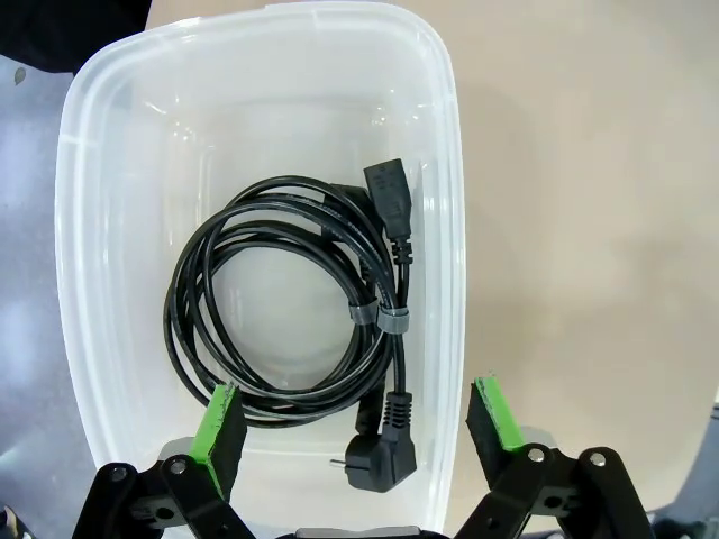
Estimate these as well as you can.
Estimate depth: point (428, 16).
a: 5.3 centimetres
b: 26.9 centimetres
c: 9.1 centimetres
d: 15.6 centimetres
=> b
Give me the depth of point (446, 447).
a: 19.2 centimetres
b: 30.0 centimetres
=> a
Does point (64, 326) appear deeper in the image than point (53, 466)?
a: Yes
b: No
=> b
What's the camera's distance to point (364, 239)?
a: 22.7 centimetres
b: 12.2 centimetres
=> a
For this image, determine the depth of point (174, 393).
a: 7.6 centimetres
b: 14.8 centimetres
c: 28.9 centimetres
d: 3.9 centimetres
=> c
